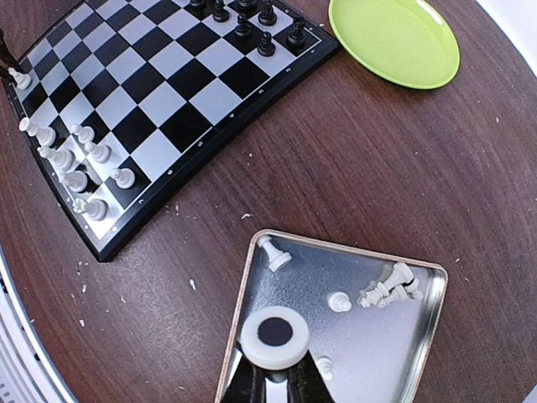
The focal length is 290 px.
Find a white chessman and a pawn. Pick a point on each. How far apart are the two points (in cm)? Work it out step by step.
White chessman: pixel (278, 258), depth: about 20.0 cm
Pawn: pixel (123, 176), depth: about 19.4 cm
Gap across the image: about 13.0 cm
Depth gap = 20.0 - 19.4 = 0.6 cm
Total distance = sqrt(gap across the image^2 + depth gap^2) = sqrt(13.0^2 + 0.6^2) = 13.0 cm
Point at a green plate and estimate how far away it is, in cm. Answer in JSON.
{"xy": [401, 39], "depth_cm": 24.8}
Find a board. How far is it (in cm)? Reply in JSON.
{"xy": [164, 83], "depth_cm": 21.7}
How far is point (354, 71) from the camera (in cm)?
24.5
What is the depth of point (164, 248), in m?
0.213
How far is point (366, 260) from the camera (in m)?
0.217
